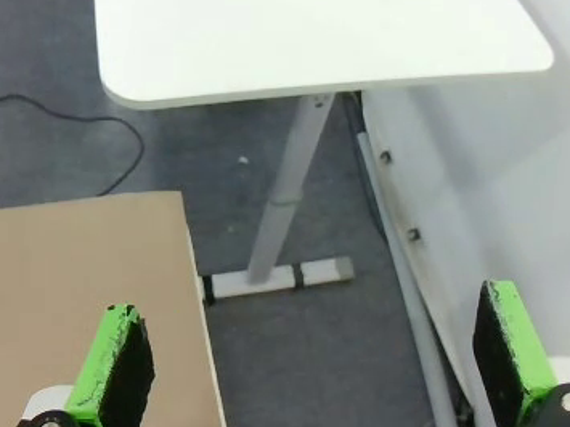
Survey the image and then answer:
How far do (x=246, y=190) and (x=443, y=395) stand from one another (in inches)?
30.27

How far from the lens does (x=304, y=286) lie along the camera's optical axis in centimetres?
149.3

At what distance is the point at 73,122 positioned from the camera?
1.603 meters

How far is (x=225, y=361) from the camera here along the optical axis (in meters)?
1.337

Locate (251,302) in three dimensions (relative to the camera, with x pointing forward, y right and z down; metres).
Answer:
(1.434, -0.082, 0.222)

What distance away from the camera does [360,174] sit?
69.09 inches

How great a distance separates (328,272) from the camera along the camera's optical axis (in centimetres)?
151.4

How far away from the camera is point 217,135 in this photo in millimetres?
1715

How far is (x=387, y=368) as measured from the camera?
4.688ft

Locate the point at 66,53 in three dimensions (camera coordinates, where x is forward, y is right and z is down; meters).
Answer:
(1.728, -0.699, -0.506)

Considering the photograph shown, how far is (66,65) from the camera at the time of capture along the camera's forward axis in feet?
5.592

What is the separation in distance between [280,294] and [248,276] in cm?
10.0

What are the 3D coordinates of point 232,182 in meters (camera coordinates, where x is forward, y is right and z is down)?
(1.636, -0.149, -0.088)

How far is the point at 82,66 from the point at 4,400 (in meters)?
1.532

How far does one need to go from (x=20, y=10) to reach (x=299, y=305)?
1366 mm

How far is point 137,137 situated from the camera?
5.379 feet
